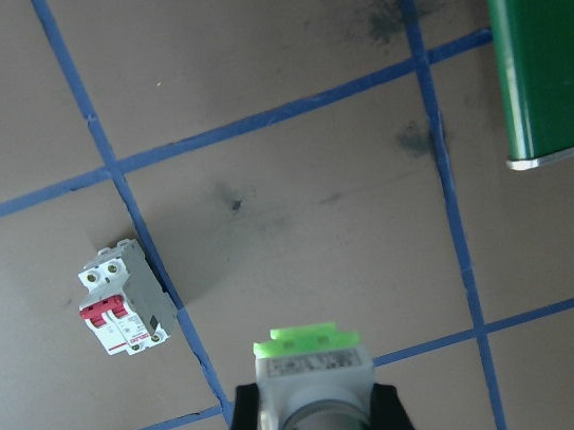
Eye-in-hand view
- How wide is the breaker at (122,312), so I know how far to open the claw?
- 2.6 in
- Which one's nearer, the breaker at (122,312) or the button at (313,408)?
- The button
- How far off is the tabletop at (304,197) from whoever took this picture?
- 15.4 in
